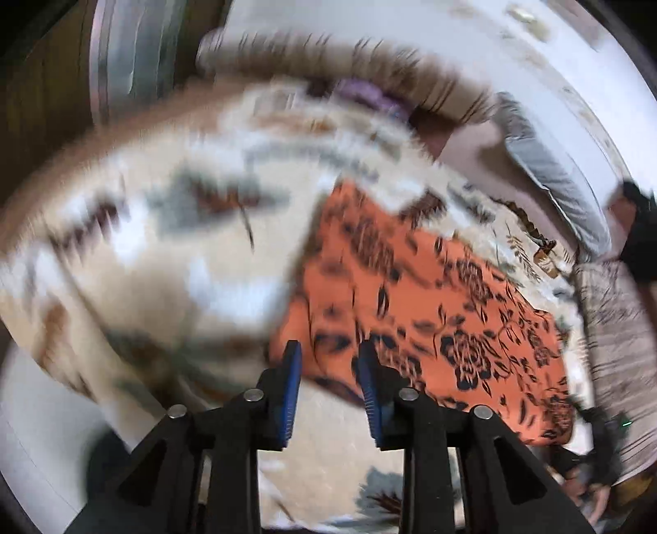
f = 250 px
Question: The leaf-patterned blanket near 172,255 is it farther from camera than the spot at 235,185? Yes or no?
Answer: no

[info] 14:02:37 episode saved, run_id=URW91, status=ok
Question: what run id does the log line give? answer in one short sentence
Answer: The run id is URW91.

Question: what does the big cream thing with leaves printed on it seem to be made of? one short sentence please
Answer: It seems to be made of soft fabric.

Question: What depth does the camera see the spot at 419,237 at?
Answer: 312 mm

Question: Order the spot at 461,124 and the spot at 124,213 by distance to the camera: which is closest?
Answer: the spot at 124,213

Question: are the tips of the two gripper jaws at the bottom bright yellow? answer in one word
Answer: no

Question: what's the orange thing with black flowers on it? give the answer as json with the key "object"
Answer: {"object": "piece of cloth"}

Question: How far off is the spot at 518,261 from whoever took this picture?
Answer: 449 mm

